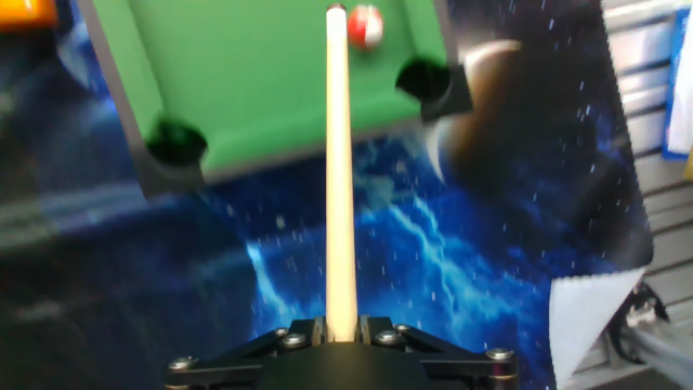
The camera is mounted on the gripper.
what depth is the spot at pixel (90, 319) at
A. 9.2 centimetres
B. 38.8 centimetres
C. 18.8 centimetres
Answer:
B
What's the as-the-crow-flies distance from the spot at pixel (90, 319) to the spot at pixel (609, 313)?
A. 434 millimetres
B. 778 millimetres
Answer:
A
